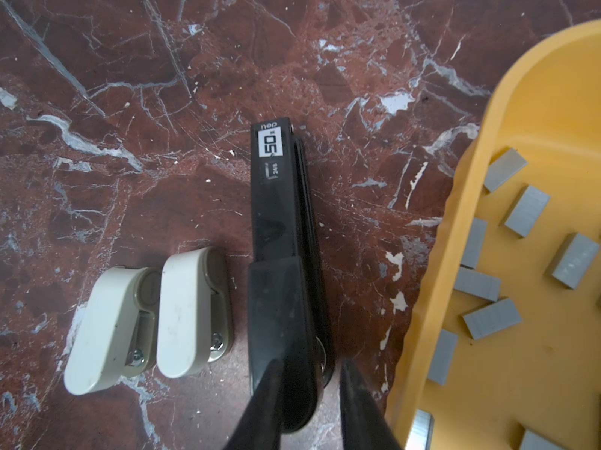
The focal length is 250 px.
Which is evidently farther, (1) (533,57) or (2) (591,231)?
(2) (591,231)

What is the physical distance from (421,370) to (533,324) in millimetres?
100

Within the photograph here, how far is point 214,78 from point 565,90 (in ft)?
0.706

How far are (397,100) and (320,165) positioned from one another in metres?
0.067

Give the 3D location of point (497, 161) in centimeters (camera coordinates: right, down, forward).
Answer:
(11.8, -3.6, 14.9)

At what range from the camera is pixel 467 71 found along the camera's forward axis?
167 millimetres

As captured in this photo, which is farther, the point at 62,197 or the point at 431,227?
the point at 62,197

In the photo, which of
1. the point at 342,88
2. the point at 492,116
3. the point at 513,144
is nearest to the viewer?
the point at 492,116

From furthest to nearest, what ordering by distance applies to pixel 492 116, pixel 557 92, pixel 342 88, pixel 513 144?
pixel 342 88 > pixel 513 144 > pixel 557 92 > pixel 492 116

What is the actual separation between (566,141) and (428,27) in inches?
4.41

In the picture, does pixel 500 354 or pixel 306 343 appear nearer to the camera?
pixel 306 343

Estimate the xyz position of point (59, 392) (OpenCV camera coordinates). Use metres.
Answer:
(-0.169, 0.110, 0.183)

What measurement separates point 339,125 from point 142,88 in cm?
16.4

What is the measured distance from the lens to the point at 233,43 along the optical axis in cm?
20.4

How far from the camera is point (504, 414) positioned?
13.1 centimetres

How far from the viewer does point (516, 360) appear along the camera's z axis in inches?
5.26

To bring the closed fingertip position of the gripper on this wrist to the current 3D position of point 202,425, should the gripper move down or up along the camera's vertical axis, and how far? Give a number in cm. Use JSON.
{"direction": "down", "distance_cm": 6.8}

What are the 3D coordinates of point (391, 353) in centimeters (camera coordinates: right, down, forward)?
(5.4, 7.2, 14.9)

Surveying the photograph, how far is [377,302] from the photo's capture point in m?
0.155

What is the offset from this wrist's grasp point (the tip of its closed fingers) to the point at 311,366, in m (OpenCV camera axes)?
(0.002, 0.000, 0.004)

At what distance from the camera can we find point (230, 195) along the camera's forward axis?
0.602 ft

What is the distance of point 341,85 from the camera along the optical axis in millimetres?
182

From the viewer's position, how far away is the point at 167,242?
0.186 metres

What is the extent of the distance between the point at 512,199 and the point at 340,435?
0.542 ft

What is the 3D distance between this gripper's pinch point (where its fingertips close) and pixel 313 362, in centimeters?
0.7

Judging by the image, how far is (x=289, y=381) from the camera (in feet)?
0.319

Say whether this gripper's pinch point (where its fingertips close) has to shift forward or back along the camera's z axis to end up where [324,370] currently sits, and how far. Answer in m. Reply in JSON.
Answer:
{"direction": "forward", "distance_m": 0.046}
